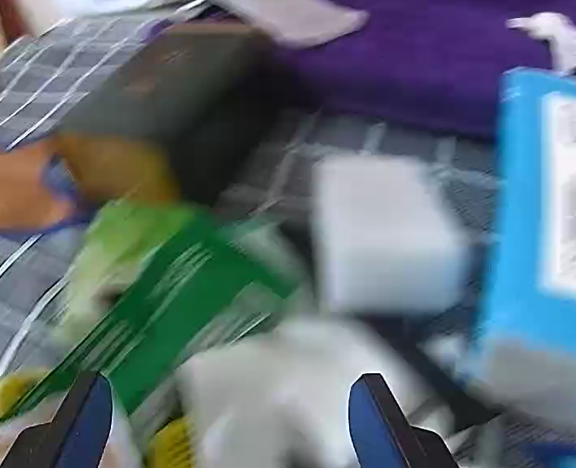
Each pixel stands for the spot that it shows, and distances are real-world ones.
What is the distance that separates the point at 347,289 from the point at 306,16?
0.911 feet

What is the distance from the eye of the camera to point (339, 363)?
0.169 metres

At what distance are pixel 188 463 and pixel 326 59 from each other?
0.770 ft

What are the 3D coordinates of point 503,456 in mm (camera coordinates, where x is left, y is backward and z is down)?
(-82, -161, 80)

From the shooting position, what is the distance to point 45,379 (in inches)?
6.67

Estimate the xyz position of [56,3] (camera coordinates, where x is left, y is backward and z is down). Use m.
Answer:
(0.375, -0.715, -0.392)

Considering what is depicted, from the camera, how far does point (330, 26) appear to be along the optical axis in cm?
37.3

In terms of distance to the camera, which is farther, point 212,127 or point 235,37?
point 235,37

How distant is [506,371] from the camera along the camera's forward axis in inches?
5.95

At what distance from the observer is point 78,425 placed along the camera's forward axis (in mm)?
86

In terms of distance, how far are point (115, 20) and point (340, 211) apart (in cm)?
39.9

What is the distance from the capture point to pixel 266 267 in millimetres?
202

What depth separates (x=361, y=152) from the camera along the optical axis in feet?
0.930

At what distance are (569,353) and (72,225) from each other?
25.6cm

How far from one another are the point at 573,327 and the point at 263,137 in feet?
0.694

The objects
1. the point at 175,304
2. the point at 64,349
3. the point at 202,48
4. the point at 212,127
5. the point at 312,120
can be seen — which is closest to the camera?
the point at 175,304

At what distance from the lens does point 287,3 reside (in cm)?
39.7

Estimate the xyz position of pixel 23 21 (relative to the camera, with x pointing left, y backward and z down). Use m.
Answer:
(0.467, -0.762, -0.393)

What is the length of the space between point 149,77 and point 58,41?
0.944 ft

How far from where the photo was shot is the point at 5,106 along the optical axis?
389 mm

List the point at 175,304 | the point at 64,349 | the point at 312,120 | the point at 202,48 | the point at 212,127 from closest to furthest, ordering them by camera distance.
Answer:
the point at 175,304 → the point at 64,349 → the point at 212,127 → the point at 202,48 → the point at 312,120

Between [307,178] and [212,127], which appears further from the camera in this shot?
[307,178]

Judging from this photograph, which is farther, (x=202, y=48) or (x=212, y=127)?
(x=202, y=48)
